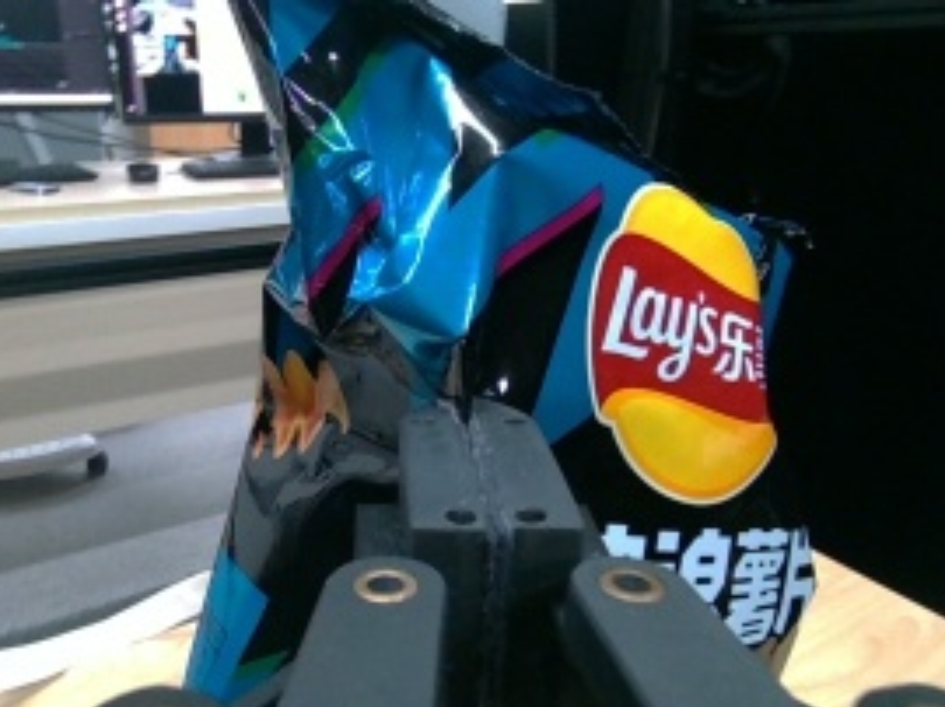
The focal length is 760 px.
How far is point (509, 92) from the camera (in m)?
0.127
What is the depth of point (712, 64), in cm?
141.0
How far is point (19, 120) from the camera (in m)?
1.592
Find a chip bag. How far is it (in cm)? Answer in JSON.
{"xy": [509, 271], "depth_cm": 12.1}
